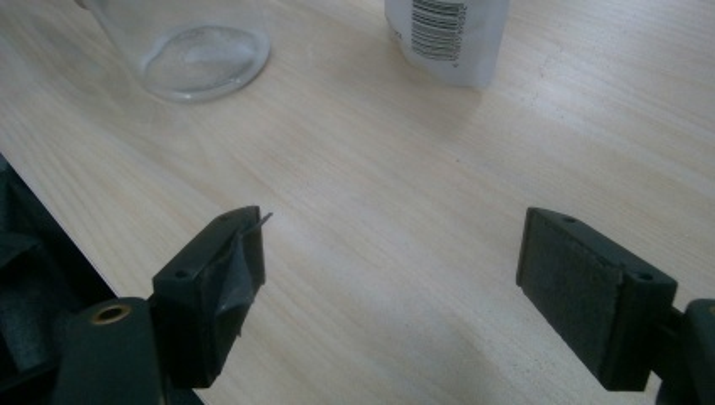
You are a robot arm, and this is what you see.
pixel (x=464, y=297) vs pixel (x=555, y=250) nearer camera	pixel (x=555, y=250)
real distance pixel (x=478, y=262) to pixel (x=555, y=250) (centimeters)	6.1
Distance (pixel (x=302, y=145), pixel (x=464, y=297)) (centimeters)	10.3
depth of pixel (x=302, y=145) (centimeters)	18.1
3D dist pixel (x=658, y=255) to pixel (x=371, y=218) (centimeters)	11.4
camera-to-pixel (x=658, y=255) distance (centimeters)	14.3
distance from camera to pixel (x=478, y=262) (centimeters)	14.3
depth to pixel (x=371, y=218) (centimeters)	15.7
